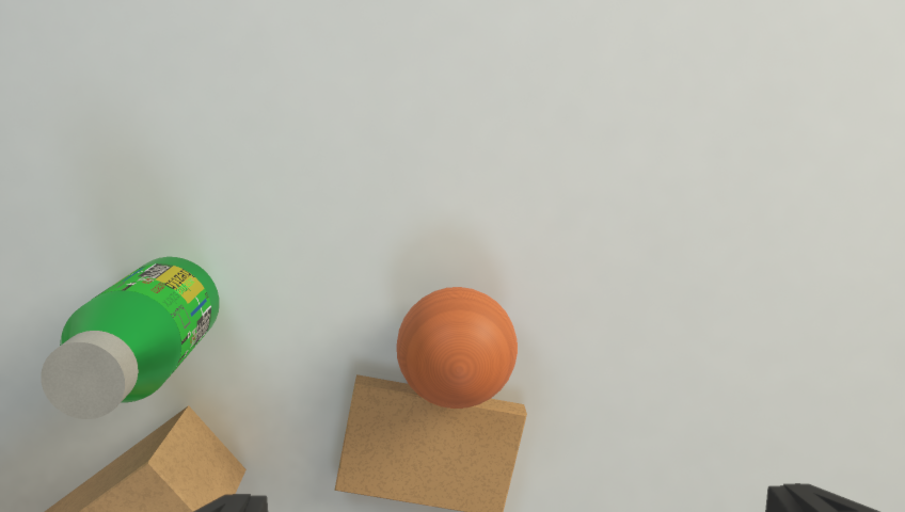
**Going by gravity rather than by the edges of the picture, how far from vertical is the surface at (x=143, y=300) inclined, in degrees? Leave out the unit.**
1

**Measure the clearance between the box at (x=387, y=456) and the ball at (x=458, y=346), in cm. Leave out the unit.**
0.9

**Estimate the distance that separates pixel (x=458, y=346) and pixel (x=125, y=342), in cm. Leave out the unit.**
13.3

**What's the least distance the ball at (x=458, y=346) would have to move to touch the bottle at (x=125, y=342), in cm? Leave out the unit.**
8.9

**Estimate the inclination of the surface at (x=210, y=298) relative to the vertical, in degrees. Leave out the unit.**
0

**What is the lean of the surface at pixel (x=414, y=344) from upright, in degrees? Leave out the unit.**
40

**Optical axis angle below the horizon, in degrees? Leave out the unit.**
77

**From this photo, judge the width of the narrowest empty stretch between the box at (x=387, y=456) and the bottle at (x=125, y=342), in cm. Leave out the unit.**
7.5

